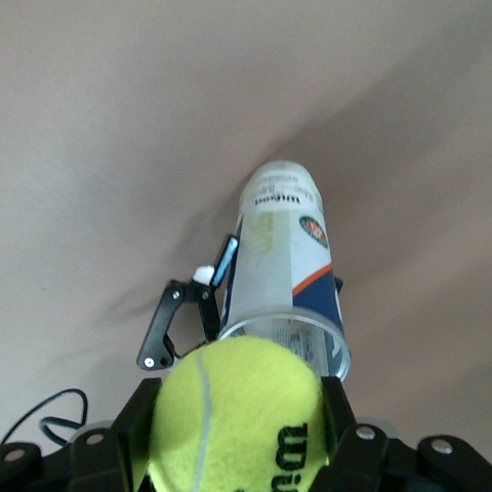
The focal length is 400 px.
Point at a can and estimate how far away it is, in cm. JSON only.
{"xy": [281, 299], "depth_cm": 20.0}
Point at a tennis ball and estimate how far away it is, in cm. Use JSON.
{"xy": [238, 427], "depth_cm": 11.8}
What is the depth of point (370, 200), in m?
0.39
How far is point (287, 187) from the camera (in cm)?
29.4
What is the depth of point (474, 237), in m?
0.42
